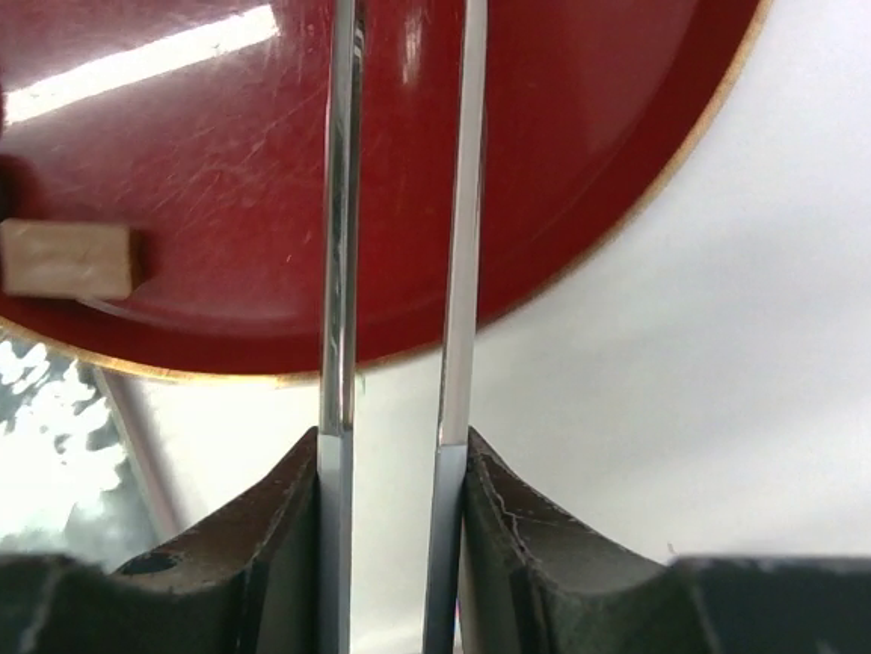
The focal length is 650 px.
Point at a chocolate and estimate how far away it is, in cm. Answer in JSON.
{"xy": [65, 260], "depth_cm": 19.0}
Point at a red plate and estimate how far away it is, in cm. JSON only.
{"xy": [145, 101], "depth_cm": 19.7}
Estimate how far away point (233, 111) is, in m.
0.20
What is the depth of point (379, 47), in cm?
19.6
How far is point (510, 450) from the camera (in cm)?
23.4
